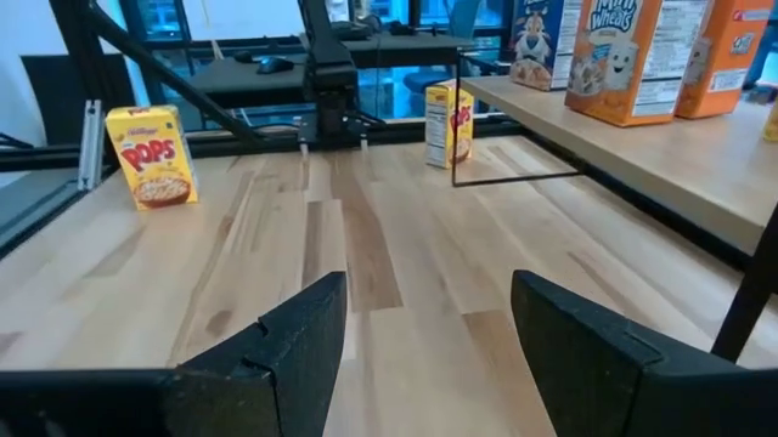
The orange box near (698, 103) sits 28.6 cm from the camera.
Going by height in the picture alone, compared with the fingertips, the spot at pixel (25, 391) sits lower.
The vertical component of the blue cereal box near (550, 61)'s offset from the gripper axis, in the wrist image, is 6.7 cm up.
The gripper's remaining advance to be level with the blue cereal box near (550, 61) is 32.3 cm.
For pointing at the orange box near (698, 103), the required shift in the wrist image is up.
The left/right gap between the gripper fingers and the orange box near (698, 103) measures 21.0 cm right.
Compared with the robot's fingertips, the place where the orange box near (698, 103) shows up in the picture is higher.
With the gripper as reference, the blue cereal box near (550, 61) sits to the right.
